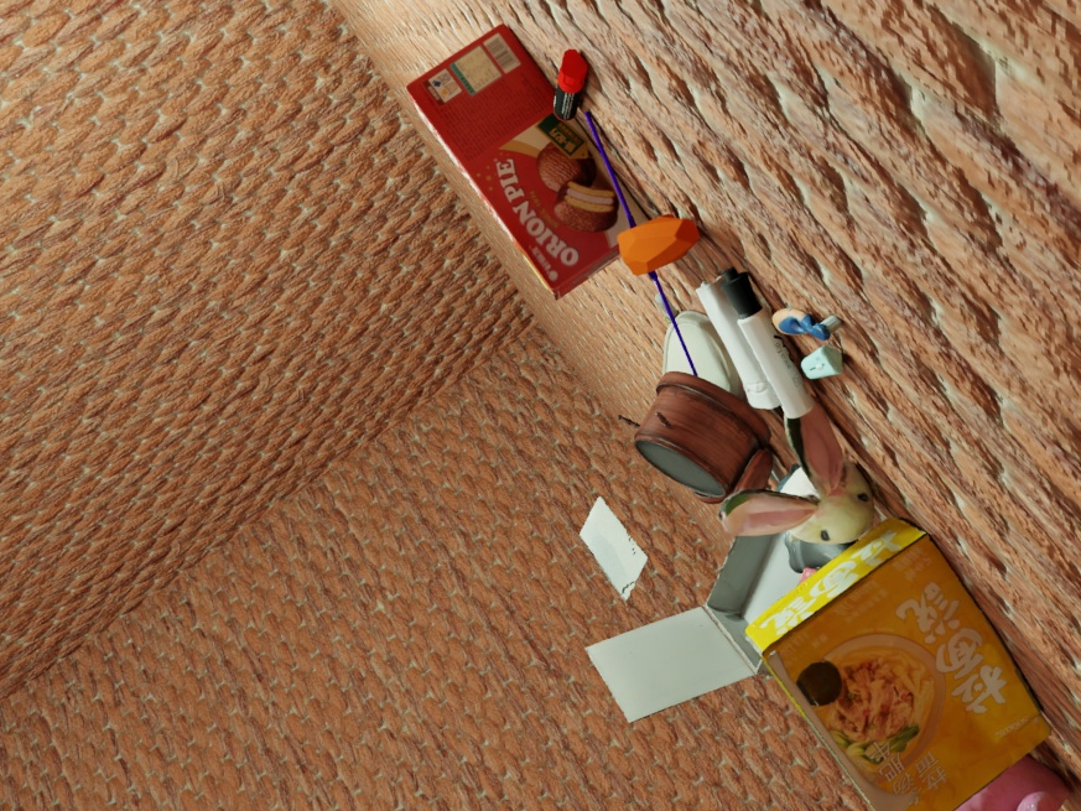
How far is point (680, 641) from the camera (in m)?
1.282
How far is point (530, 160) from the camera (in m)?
1.041
